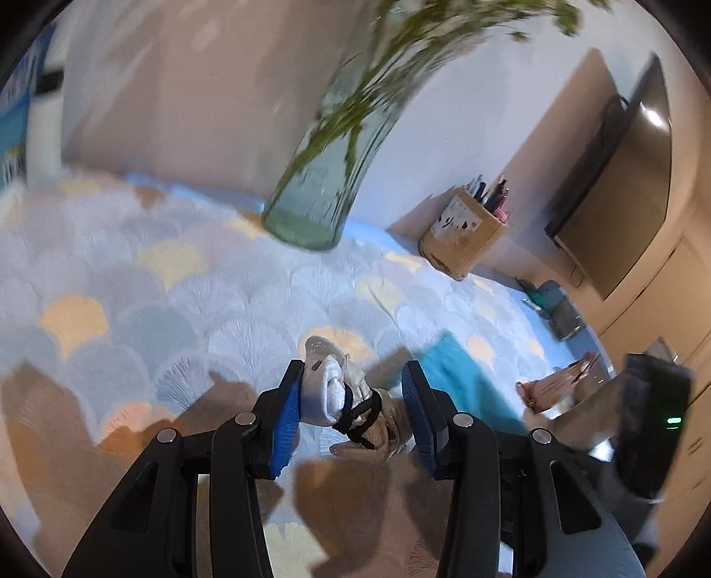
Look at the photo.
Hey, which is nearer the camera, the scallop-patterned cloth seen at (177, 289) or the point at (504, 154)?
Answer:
scallop-patterned cloth seen at (177, 289)
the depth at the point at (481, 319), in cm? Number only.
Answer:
34
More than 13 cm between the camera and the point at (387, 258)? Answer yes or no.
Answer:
Yes
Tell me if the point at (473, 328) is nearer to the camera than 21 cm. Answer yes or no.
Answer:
No
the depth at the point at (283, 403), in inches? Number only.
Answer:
3
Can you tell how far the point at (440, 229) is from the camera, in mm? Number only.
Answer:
376
